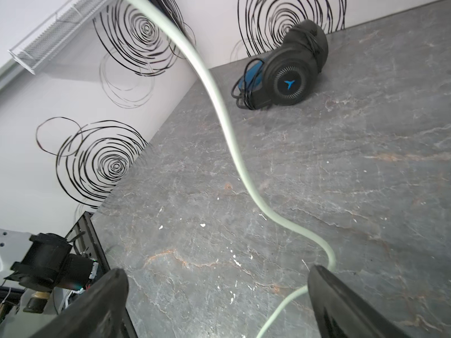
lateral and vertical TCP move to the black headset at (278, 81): 0.118 m to the right, then 0.064 m up.
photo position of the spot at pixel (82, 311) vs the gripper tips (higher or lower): Lower.
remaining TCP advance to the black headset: 0.317 m.
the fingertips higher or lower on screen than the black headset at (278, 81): Lower.
